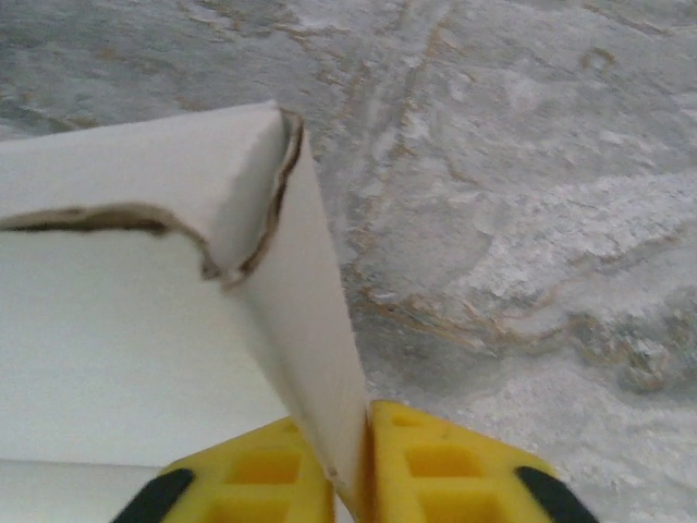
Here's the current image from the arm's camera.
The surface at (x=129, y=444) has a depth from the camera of 0.152 m.
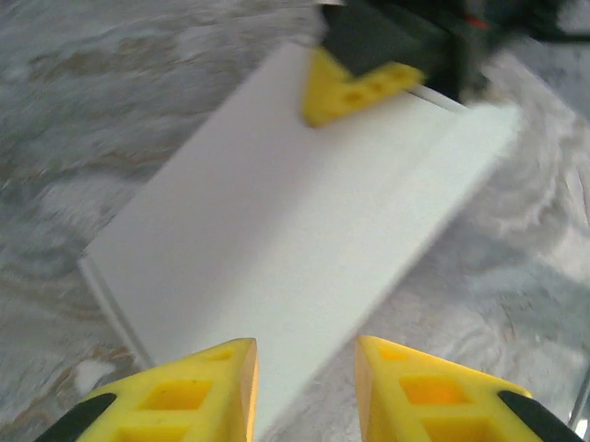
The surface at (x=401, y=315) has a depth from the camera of 0.292 m.
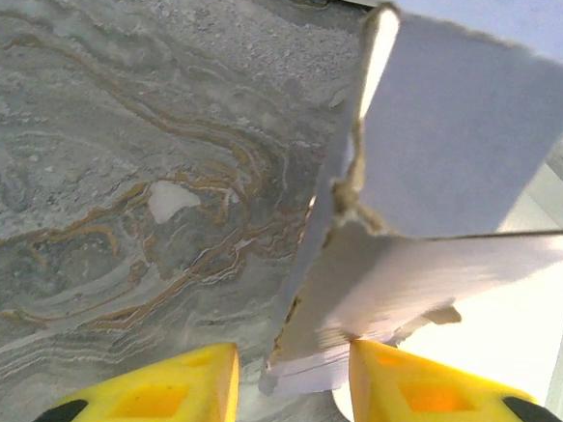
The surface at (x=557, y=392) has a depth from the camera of 0.218 m.
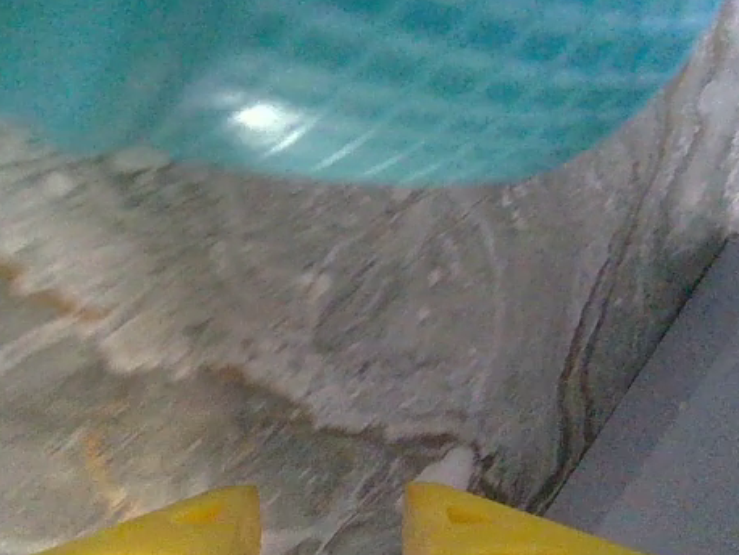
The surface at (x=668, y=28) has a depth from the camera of 0.104 m.
